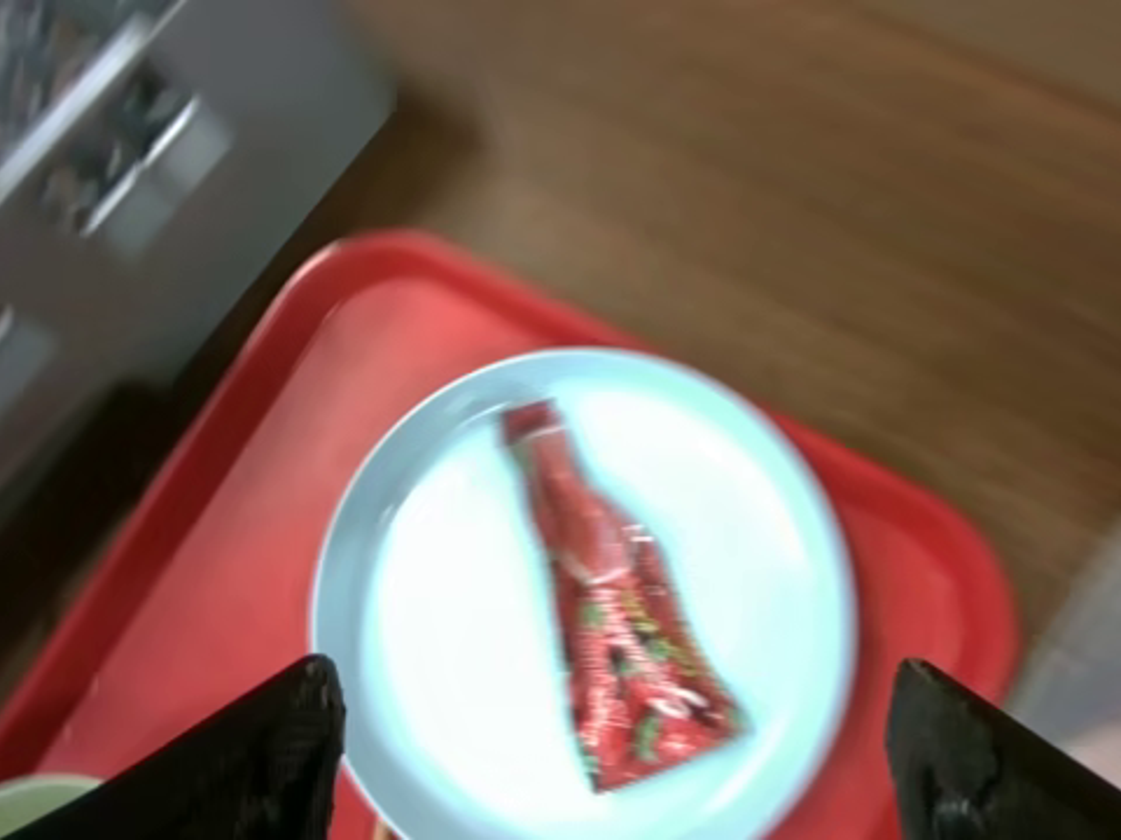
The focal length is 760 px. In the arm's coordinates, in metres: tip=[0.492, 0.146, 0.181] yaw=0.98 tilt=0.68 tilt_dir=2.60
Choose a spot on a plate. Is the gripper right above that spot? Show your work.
Plate: pixel (430, 614)
Spot straight below the gripper: (633, 642)
Error right in the image ≈ -0.075 m
Error up in the image ≈ 0.008 m
Image right, in the arm's axes = (cos(yaw), sin(yaw)) = (cos(0.98), sin(0.98)) = (0.557, 0.830)
Image up, in the arm's axes = (-sin(yaw), cos(yaw)) = (-0.830, 0.557)
Move = error right × image right + error up × image up = -0.075 × (0.557, 0.830) + 0.008 × (-0.830, 0.557) = (-0.048, -0.058) m
Target = tip + move = (0.492, 0.146) + (-0.048, -0.058) = (0.444, 0.088) m
Length of the move = √((-0.048)² + (-0.058)²) = 0.075 m
Lined up (within 0.02 m)? 0.075 ≥ 0.02, so no
